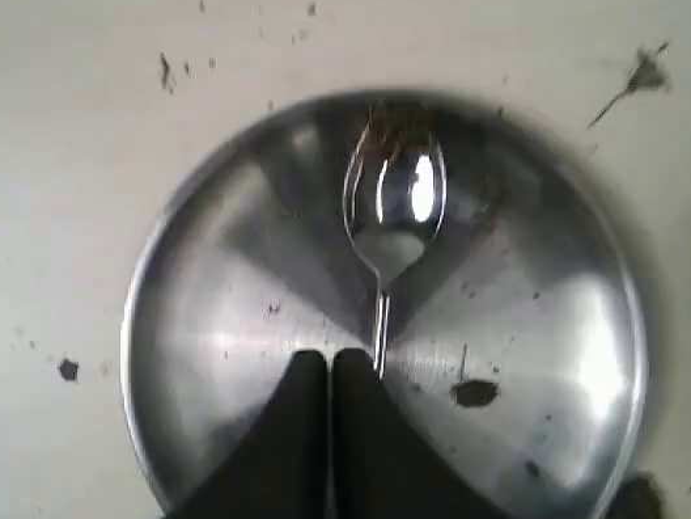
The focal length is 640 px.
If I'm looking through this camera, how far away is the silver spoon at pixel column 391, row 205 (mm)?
255 millimeters.
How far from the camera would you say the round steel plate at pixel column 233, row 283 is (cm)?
26.2 centimeters.
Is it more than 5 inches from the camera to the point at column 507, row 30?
Yes.
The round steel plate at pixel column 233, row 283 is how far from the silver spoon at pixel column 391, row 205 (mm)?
72 millimeters.
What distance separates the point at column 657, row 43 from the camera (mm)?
258 millimeters.
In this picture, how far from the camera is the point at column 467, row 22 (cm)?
25.7 centimeters.
